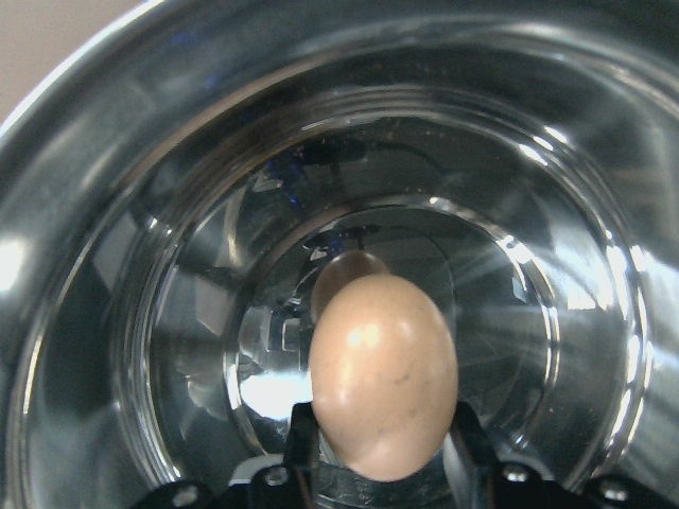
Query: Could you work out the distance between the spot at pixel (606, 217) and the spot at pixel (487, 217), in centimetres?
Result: around 4.4 centimetres
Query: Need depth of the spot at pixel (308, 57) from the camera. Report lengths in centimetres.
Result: around 11.8 centimetres
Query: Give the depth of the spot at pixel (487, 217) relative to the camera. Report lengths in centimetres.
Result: around 20.3 centimetres
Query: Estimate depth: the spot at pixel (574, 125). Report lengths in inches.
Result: around 6.2 inches
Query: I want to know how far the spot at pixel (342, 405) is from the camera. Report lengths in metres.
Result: around 0.131 metres
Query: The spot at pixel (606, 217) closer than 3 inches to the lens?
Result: no
